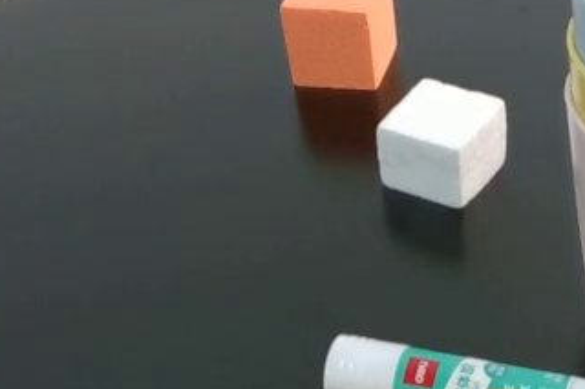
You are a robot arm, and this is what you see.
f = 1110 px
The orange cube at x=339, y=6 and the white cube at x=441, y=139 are 9.0 cm apart.
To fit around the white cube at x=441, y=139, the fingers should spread 4.9 cm.
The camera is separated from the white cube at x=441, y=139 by 38.2 cm.
